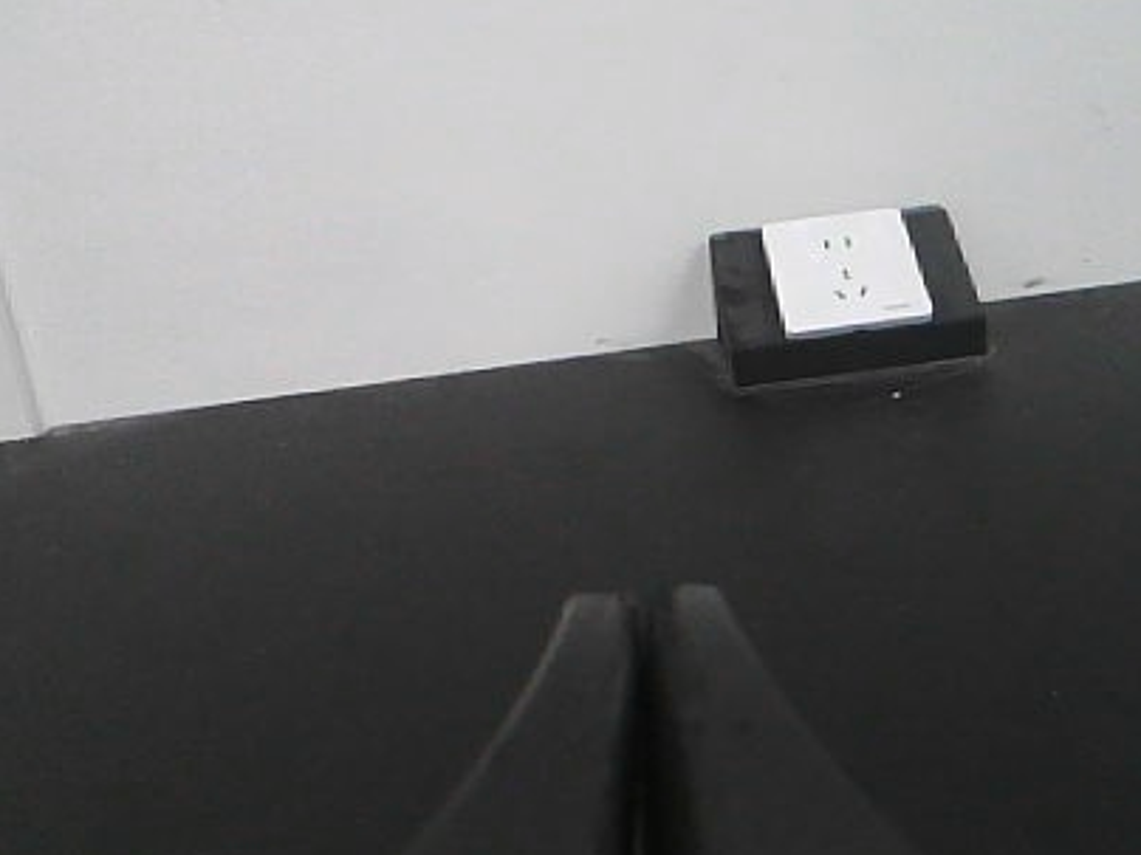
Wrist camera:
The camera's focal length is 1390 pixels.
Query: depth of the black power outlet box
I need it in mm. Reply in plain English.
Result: That's 787 millimeters.
